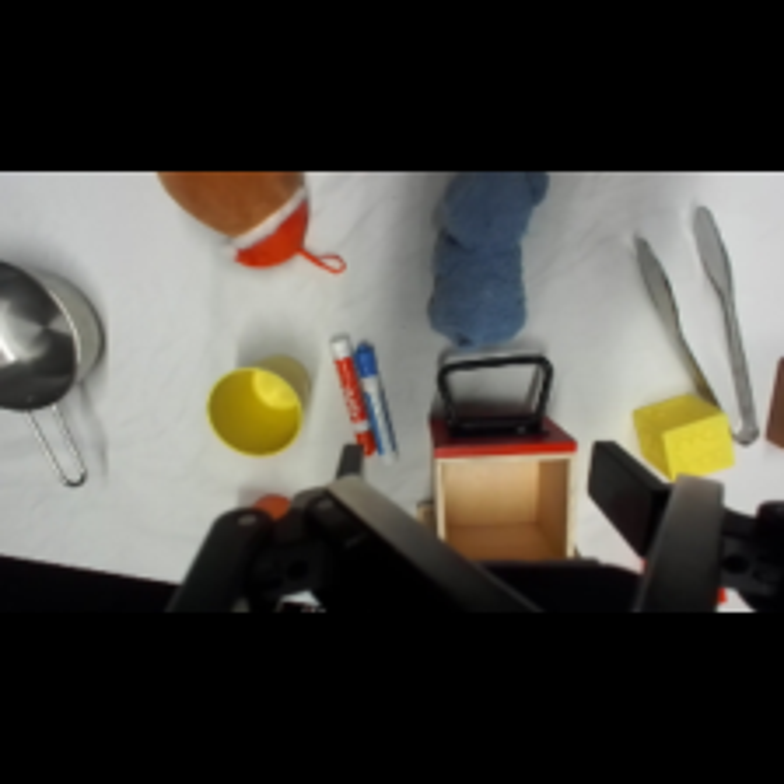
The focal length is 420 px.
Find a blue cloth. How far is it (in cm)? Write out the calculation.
Position in the image: (484, 253)
Opposite edges: (436, 248), (518, 263)
Apparent size = sqrt((518 - 436)^2 + (263 - 248)^2) = 83 px
Actual size ≈ 6.9 cm
Depth = focal length * actual size / apparent size = 420 * 6.9 / 83 = 34.9 cm
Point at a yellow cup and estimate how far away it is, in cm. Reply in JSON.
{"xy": [257, 407], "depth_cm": 42.2}
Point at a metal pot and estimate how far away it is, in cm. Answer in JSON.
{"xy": [36, 341], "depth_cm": 42.0}
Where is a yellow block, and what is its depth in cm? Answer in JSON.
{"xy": [680, 432], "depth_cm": 38.1}
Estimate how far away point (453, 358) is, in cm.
41.6
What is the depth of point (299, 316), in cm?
40.7
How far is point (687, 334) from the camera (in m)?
0.404
